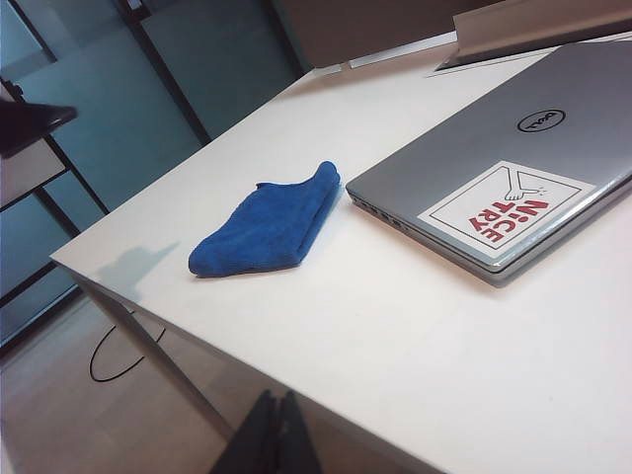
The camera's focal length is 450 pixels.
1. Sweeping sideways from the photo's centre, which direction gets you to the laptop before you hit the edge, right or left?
right
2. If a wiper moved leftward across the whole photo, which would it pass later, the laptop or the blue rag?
the blue rag
